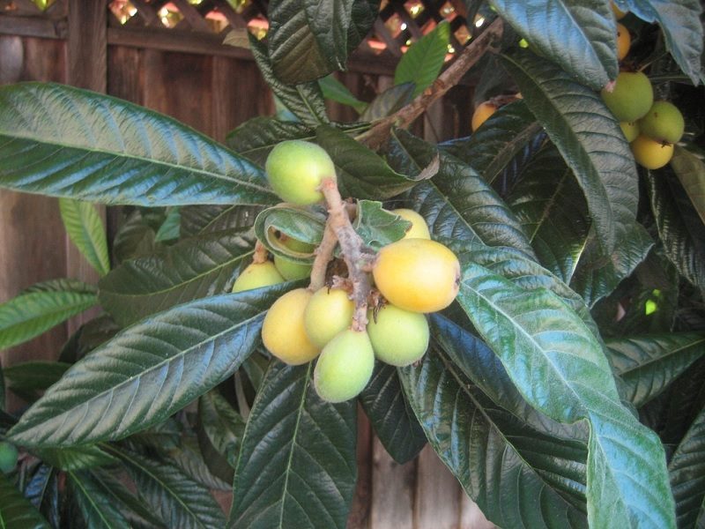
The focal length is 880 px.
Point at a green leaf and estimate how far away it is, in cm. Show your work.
Pixel: (148, 372)
Edges: (18, 443), (285, 290)
Size in the image = sqrt((285 - 18)^2 + (443 - 290)^2) = 308 px
Real size ≈ 17.2 cm
Depth = focal length * real size / size in the image = 880 * 17.2 / 308 = 49.1 cm
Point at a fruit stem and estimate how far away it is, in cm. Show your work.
Pixel: (350, 250)
Edges: (330, 178), (364, 330)
Size in the image = sqrt((364 - 330)^2 + (330 - 178)^2) = 156 px
Real size ≈ 7.6 cm
Depth = focal length * real size / size in the image = 880 * 7.6 / 156 = 42.9 cm
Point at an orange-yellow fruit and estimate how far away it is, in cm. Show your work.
Pixel: (417, 274)
Edges: (374, 265), (459, 284)
Size in the image = sqrt((459 - 374)^2 + (284 - 265)^2) = 87 px
Real size ≈ 4.0 cm
Depth = focal length * real size / size in the image = 880 * 4.0 / 87 = 40.5 cm
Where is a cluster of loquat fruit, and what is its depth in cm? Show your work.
Pixel: (333, 308)
Edges: (278, 144), (386, 362)
Size in the image = sqrt((386 - 278)^2 + (362 - 144)^2) = 243 px
Real size ≈ 11.9 cm
Depth = focal length * real size / size in the image = 880 * 11.9 / 243 = 43.1 cm
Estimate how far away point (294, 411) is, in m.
0.56
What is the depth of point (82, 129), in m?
0.49
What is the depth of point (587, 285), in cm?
64.4
